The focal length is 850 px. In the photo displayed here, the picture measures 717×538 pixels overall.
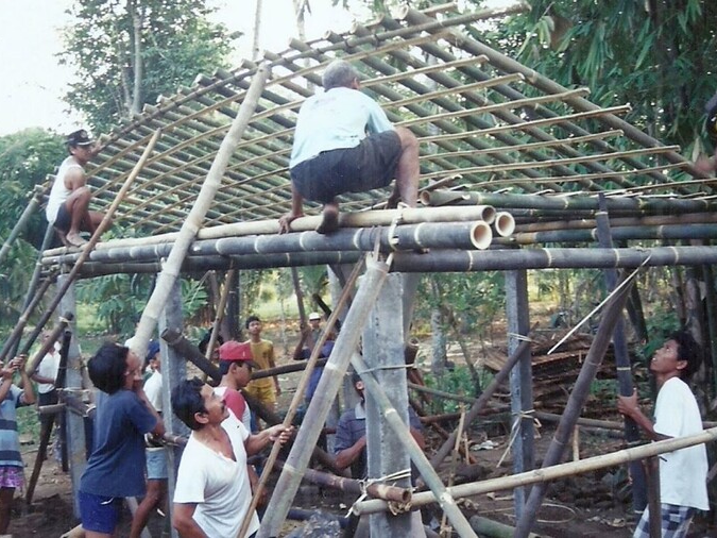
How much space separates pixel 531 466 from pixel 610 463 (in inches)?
62.4

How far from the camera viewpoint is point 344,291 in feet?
12.4

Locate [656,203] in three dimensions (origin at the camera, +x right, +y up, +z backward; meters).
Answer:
(1.83, 0.40, -5.25)

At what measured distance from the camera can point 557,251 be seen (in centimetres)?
396

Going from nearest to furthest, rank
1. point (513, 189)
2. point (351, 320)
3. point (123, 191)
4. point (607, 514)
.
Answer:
point (351, 320) < point (123, 191) < point (513, 189) < point (607, 514)

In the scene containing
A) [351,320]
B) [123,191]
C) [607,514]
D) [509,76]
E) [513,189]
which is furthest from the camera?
[607,514]

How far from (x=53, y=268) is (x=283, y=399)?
7.99 meters

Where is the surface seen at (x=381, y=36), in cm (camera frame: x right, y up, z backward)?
(10, 104, -381)

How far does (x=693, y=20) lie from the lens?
5726mm

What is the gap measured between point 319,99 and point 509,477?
1.91m

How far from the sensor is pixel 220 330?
287 inches

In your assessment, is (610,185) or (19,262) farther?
(19,262)

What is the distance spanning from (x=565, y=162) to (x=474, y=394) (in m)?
7.38

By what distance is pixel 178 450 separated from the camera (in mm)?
4832

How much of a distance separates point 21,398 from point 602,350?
464 centimetres

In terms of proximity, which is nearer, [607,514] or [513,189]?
[513,189]

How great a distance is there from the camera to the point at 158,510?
6603 mm

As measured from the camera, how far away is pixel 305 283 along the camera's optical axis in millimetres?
16540

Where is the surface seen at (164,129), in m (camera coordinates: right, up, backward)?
(-1.17, 0.84, -5.06)

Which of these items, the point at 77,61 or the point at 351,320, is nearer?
the point at 351,320

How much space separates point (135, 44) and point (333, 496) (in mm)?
10067

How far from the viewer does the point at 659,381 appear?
186 inches

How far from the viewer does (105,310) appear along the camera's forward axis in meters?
13.6
